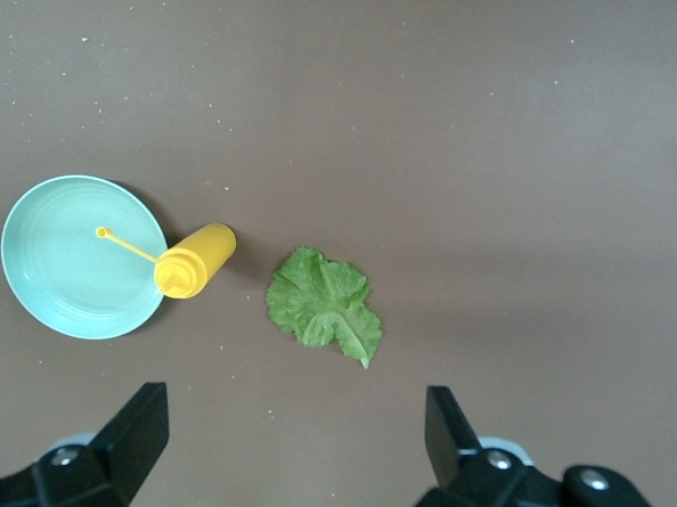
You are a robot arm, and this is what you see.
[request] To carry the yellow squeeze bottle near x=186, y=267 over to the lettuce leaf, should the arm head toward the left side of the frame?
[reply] No
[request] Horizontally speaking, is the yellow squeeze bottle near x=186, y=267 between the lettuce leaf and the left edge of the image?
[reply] Yes
